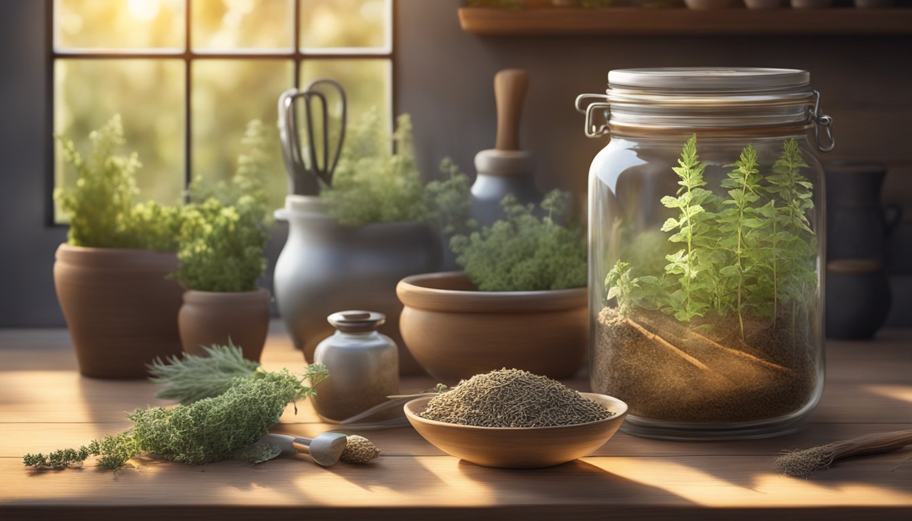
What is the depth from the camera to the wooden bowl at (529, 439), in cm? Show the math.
Opposite edges: (407, 420), (627, 414)
Actual size parallel to the image plane: about 14.1 cm
Apparent size = sqrt((627 - 407)^2 + (420 - 414)^2) = 220 px
Focal length: about 2060 px
Distance from the camera = focal length * actual size / apparent size = 2060 * 14.1 / 220 = 132.0 cm
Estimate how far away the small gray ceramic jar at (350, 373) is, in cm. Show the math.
Opposite edges: (349, 310), (349, 419)
Actual size parallel to the image plane: about 7.6 cm
Apparent size = 419 - 310 = 109 px
Distance from the camera = focal length * actual size / apparent size = 2060 * 7.6 / 109 = 143.6 cm
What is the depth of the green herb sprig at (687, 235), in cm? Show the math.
Opposite edges: (690, 137), (690, 322)
Actual size parallel to the image plane: about 12.4 cm
Apparent size = 322 - 137 = 185 px
Distance from the camera = focal length * actual size / apparent size = 2060 * 12.4 / 185 = 138.1 cm
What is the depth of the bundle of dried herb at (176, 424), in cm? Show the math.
Opposite edges: (26, 466), (327, 373)
Actual size parallel to the image plane: about 20.6 cm
Apparent size = sqrt((327 - 26)^2 + (466 - 373)^2) = 315 px
Distance from the camera = focal length * actual size / apparent size = 2060 * 20.6 / 315 = 134.7 cm
